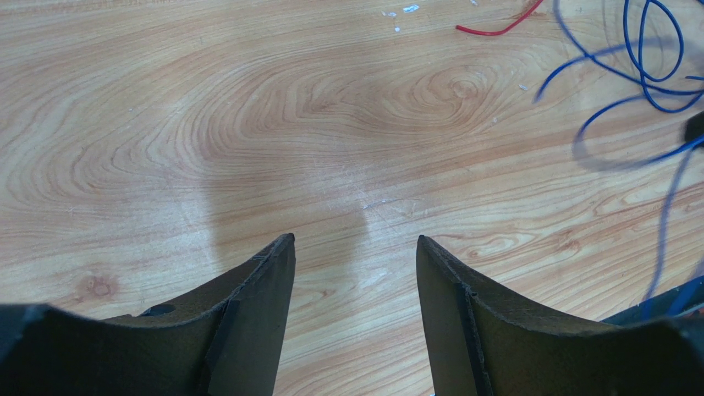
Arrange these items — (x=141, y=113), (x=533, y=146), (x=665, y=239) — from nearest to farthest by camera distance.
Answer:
(x=141, y=113) < (x=533, y=146) < (x=665, y=239)

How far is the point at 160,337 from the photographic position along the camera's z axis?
0.158ft

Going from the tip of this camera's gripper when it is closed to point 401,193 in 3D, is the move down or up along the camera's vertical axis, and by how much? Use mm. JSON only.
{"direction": "up", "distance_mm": 23}

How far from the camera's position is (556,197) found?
8.62 inches

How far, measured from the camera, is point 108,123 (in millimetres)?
150

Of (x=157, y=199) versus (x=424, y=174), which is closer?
(x=157, y=199)

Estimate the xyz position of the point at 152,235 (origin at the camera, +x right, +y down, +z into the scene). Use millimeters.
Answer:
(-91, 15, 158)

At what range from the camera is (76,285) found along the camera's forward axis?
15.1 centimetres

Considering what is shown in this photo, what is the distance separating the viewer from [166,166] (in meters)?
0.158

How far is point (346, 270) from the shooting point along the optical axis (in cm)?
18.5

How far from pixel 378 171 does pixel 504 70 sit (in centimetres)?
9.5

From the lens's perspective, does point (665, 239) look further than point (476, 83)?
Yes

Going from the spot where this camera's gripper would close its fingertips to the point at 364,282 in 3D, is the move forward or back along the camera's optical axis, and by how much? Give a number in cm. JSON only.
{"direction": "forward", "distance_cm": 3.9}

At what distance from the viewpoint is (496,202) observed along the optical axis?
207 mm

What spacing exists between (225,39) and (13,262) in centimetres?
12.8

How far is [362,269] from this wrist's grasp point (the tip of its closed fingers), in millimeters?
41

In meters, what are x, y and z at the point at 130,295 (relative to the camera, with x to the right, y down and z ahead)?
(-0.101, 0.042, 0.157)

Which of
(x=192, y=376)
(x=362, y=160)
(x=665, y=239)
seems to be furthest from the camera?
(x=665, y=239)

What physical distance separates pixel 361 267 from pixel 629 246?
0.189 metres

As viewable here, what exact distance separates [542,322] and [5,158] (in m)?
0.194

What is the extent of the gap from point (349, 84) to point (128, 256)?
0.129 m

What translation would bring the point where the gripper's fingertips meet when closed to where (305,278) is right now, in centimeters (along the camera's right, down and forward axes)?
(-2.5, 2.0, 3.0)

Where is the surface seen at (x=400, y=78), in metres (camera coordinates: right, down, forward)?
(0.022, -0.064, 0.185)

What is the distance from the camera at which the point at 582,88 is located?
8.60 inches

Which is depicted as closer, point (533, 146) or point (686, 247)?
point (533, 146)

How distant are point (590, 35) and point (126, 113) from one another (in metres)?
0.260

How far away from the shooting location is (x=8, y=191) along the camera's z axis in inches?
5.61
